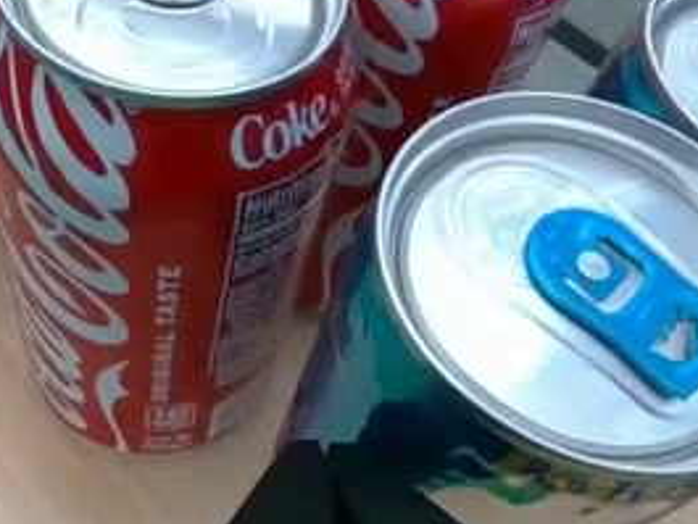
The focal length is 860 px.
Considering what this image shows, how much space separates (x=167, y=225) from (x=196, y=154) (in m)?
0.013

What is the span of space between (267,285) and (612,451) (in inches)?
3.08

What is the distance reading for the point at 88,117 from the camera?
118 millimetres

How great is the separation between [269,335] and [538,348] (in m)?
0.090

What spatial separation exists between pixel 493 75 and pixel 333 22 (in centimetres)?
5.3

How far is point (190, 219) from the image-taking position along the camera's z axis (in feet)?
0.424

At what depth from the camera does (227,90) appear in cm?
12.0

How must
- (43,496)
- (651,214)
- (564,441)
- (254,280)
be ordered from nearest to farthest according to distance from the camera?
(564,441)
(651,214)
(254,280)
(43,496)

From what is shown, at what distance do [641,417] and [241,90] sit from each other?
66 millimetres

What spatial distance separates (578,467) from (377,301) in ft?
0.092

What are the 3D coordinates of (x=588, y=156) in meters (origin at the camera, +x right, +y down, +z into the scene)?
(0.030, -0.013, 0.115)

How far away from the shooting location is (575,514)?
0.100 m

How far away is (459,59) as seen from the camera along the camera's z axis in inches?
6.59

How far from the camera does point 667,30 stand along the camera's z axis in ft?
0.434

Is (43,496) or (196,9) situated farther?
(43,496)

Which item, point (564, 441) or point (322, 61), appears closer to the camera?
point (564, 441)

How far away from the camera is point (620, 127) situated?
11.6 centimetres

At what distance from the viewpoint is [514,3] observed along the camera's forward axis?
0.538ft

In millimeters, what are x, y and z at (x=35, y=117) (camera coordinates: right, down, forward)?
(-45, -21, 121)

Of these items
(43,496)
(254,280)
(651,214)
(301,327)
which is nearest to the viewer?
(651,214)

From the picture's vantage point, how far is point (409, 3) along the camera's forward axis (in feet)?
0.521

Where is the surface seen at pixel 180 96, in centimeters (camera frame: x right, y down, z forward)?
(-2.3, -2.2, 11.7)

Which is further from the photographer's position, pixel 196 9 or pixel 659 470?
pixel 196 9
